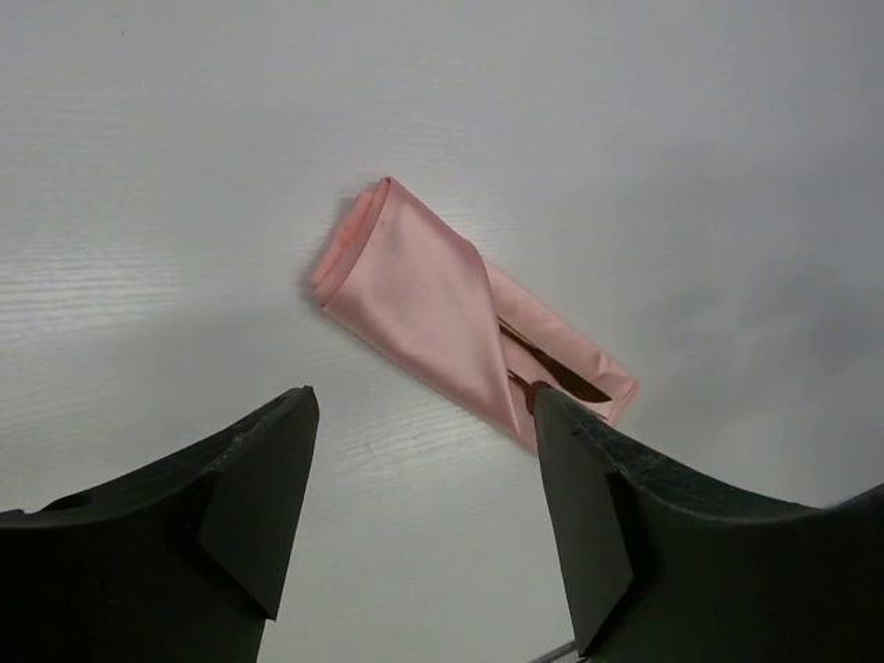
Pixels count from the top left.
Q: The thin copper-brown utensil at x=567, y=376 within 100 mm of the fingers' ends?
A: no
